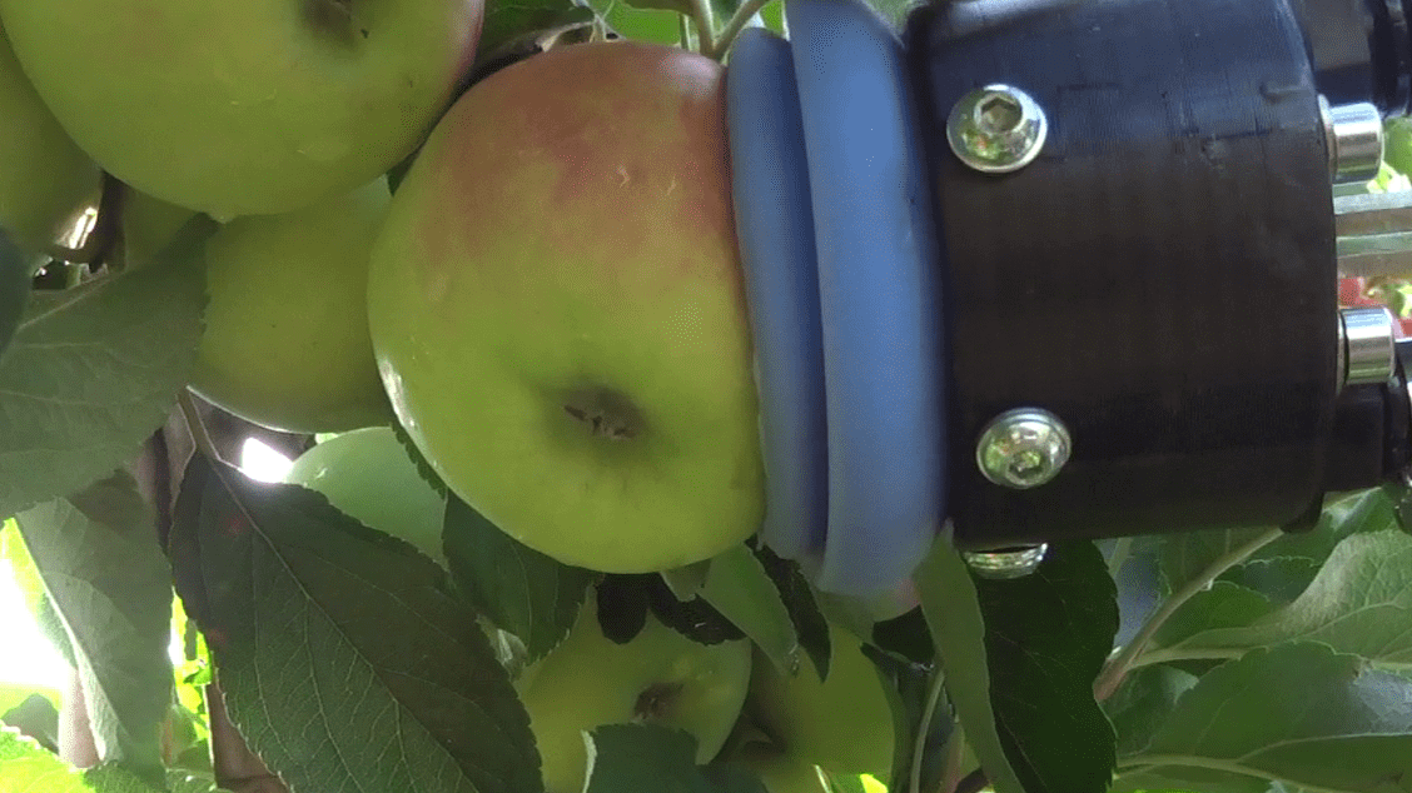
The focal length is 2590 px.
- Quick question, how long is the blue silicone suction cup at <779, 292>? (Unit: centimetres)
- 6.9cm
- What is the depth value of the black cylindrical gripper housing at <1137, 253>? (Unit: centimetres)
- 32.8cm
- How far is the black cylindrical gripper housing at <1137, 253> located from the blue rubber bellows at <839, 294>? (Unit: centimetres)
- 3.8cm
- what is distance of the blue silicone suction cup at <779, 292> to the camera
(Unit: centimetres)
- 33.4cm
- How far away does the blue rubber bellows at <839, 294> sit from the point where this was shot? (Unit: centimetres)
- 32.6cm
